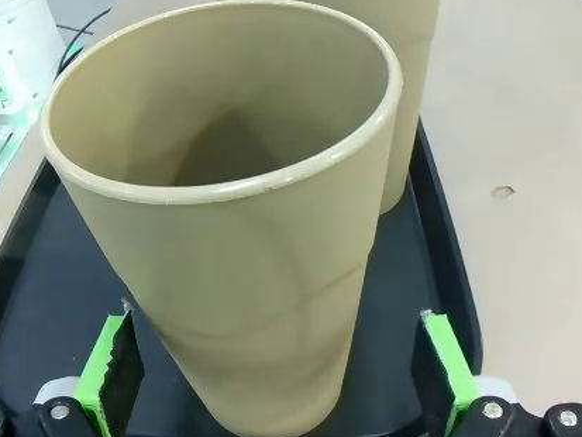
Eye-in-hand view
How far from the camera would you say the spot at pixel 579,267 is? Answer in a sentence.
It's roughly 26.1 cm from the lens.

Going by depth from the camera, is the spot at pixel 430,161 the nearer one relative to the spot at pixel 128,360?
no

What's the depth of the spot at pixel 496,7 in this frame? Tell me briefly.
49.1 cm or so.

For this image, is the spot at pixel 79,243 less than 40 cm away from the camera?
yes

closest to cam between the spot at pixel 391,394 and the spot at pixel 457,167? Answer in a sentence.
The spot at pixel 391,394 is nearer the lens.

How distant is the spot at pixel 128,360 from the spot at pixel 457,167? Tell me briefly.
25.7 cm

